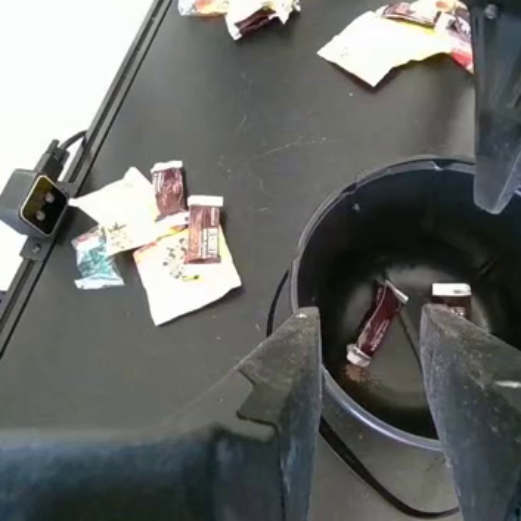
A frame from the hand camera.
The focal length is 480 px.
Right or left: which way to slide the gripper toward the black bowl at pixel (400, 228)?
Right.
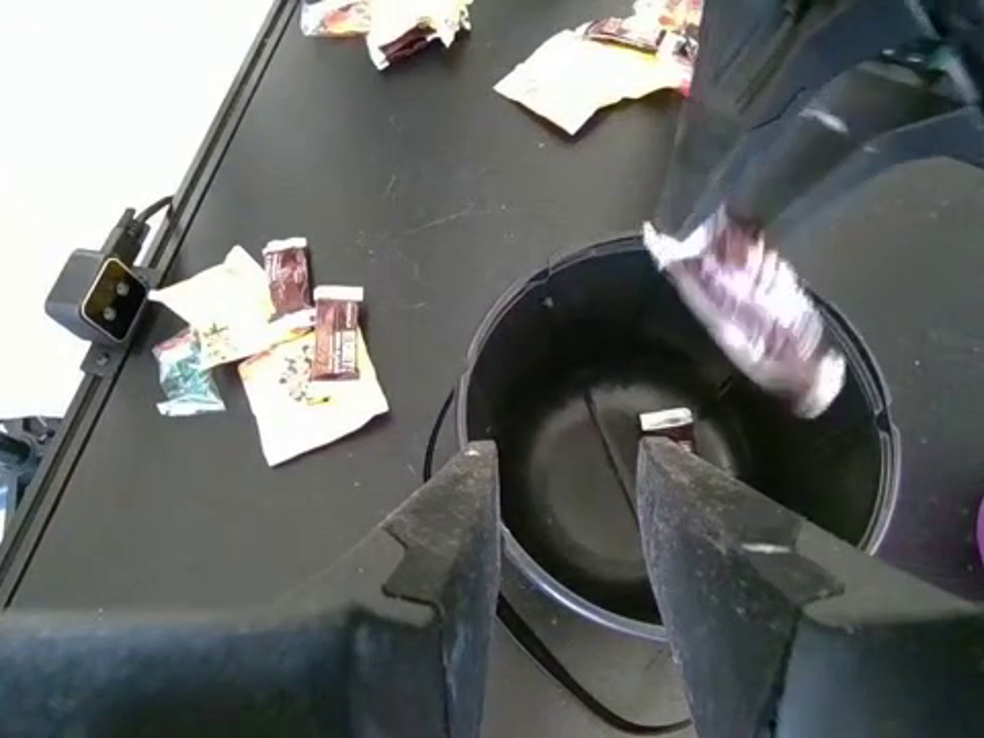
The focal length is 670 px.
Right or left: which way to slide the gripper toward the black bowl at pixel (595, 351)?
Right.
